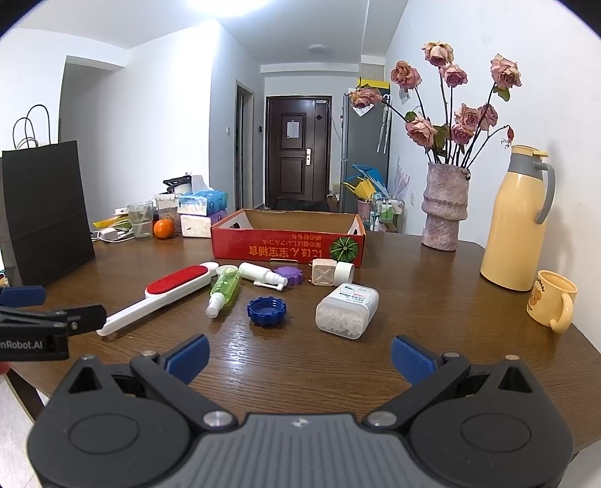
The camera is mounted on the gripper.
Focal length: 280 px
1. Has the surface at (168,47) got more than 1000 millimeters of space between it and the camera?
Yes.
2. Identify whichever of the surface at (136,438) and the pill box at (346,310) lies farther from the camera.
pill box at (346,310)
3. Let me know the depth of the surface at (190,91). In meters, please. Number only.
2.485
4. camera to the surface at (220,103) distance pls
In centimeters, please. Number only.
280.2
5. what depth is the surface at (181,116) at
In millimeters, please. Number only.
2608
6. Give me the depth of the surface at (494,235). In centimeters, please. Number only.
51.5
